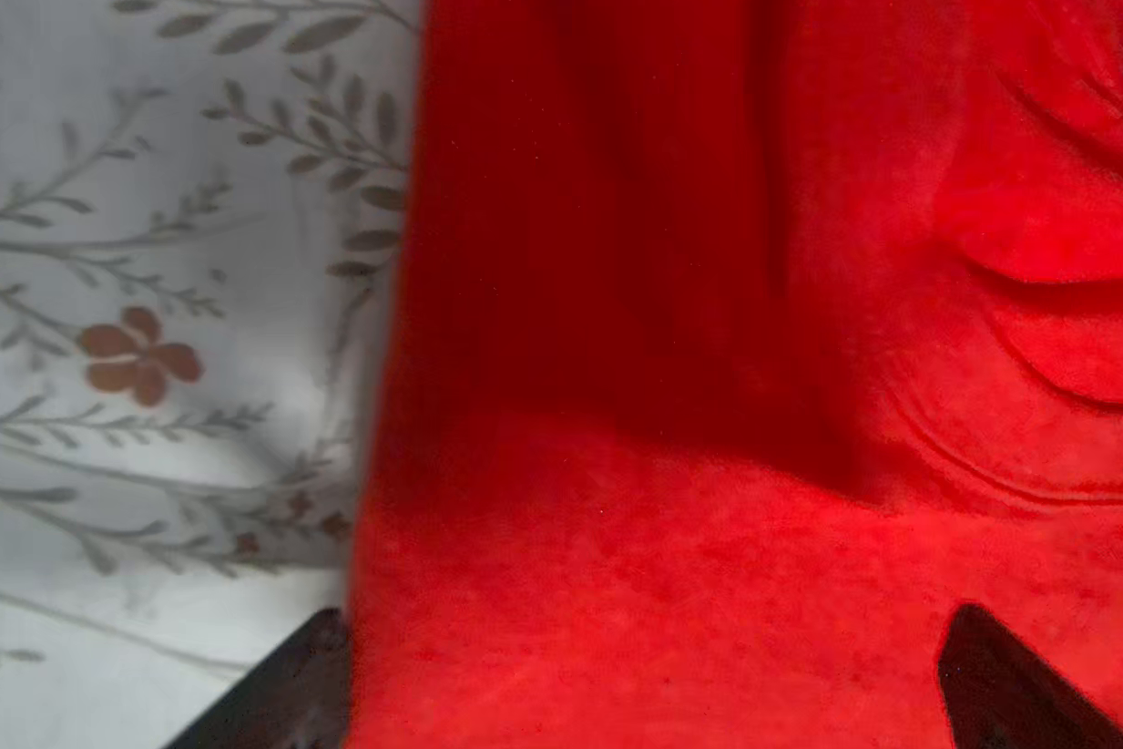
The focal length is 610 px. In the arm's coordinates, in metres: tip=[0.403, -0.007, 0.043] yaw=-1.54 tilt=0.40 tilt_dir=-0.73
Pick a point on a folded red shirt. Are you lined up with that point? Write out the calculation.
Folded red shirt: at (717, 311)
Going straight down, the gripper lands at: (622, 600)
Error right in the image ≈ 0.015 m
Error up in the image ≈ 0.047 m
Image right, in the arm's axes = (cos(yaw), sin(yaw)) = (cos(-1.54), sin(-1.54)) = (0.031, -1.000)
Image up, in the arm's axes = (-sin(yaw), cos(yaw)) = (1.000, 0.031)
Move = error right × image right + error up × image up = 0.015 × (0.031, -1.000) + 0.047 × (1.000, 0.031) = (0.047, -0.014) m
Target = tip + move = (0.403, -0.007) + (0.047, -0.014) = (0.450, -0.021) m
Distance to move = √(0.047² + (-0.014)²) = 0.049 m
Lined up (within 0.02 m)? 0.049 ≥ 0.02, so no
